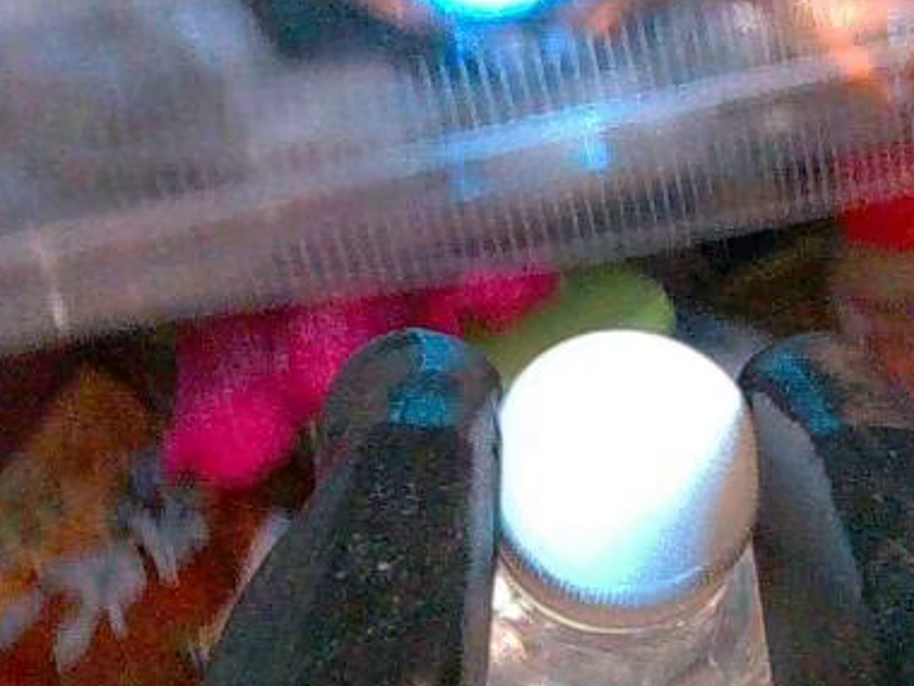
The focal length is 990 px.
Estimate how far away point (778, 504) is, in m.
0.085
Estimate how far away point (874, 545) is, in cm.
6.4
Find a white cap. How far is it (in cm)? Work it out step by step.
Pixel: (628, 441)
Edges: (628, 333), (628, 619)
Size in the image = 619 - 333 = 286 px
True size: about 2.7 cm
Distance from the camera = focal length * true size / size in the image = 990 * 2.7 / 286 = 9.3 cm
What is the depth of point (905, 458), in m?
0.072
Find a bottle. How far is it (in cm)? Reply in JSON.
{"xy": [633, 564], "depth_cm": 8.7}
